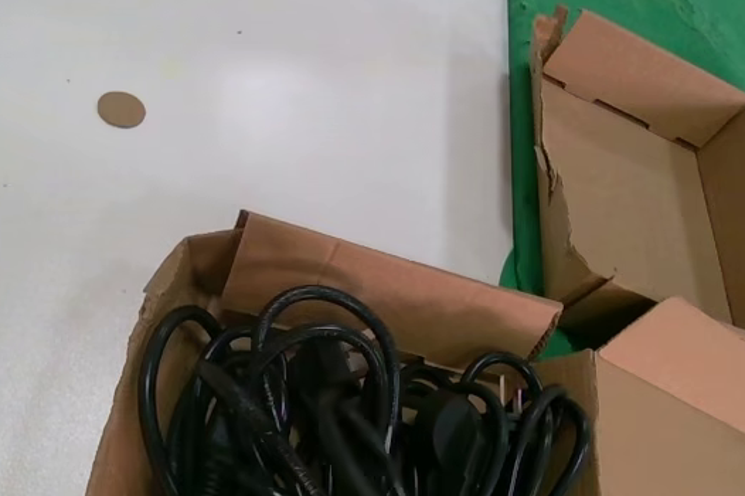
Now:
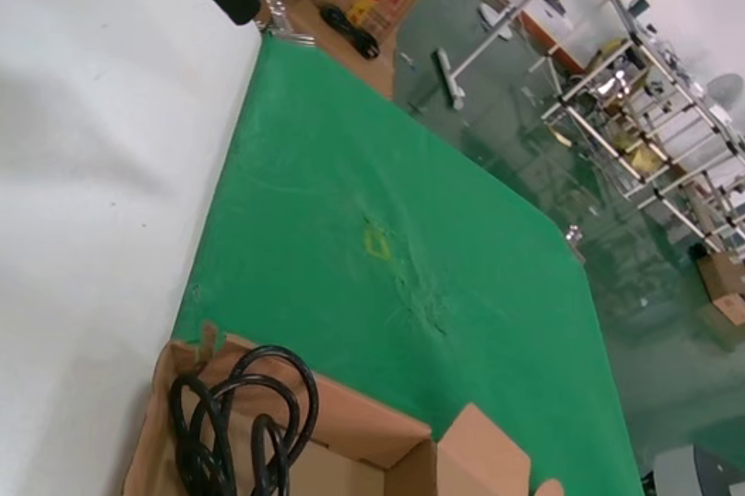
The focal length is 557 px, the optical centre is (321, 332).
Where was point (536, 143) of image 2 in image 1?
out of view
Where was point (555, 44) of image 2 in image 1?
out of view
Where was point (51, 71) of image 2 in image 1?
out of view
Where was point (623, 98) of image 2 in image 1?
out of view
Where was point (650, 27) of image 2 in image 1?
out of view
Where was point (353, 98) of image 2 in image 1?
out of view
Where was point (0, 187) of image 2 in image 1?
out of view
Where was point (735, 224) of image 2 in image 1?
out of view
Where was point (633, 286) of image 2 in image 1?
out of view
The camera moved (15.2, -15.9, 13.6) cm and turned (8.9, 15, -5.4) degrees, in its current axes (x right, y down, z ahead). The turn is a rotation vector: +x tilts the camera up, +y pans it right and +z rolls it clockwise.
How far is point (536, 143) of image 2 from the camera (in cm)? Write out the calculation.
Match in image 1: out of view, so can't triangulate
Estimated depth ≈ 358.6 cm
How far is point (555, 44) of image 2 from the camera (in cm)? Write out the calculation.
Match in image 1: out of view, so can't triangulate
Estimated depth ≈ 428.1 cm
